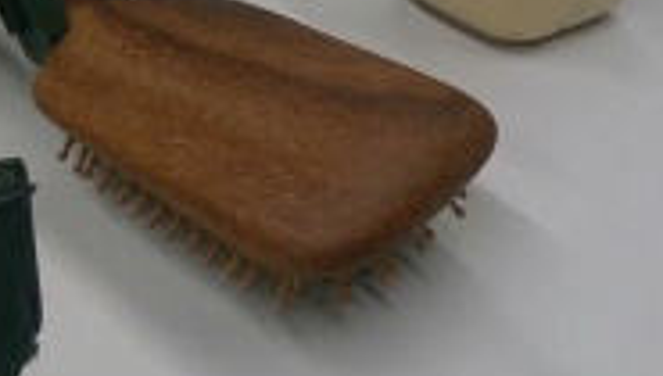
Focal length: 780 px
- Compute the depth of the spot at pixel 1,273 in camera coordinates. Answer in cm.
- approx. 7.9 cm
- Let me know the depth of the spot at pixel 127,327. Answer in cm.
- approx. 20.1 cm
- The spot at pixel 582,152 and the spot at pixel 557,363: which one is nearer to the camera?
- the spot at pixel 557,363
- Based on this photo, what's the distance between the spot at pixel 327,119 and the spot at pixel 1,273? Answer in cm.
- approx. 12.6 cm
- camera to the spot at pixel 396,230 distance pls
Answer in cm.
- approx. 18.4 cm
- is the spot at pixel 327,119 closer than 30 cm to the camera
Yes or no?
- yes
- How far is the spot at pixel 331,223 from me, looking through this camera? Answer in cm.
- approx. 17.8 cm
- What distance is there between the spot at pixel 557,363 and the spot at pixel 331,223? Answer in cm.
- approx. 6.9 cm
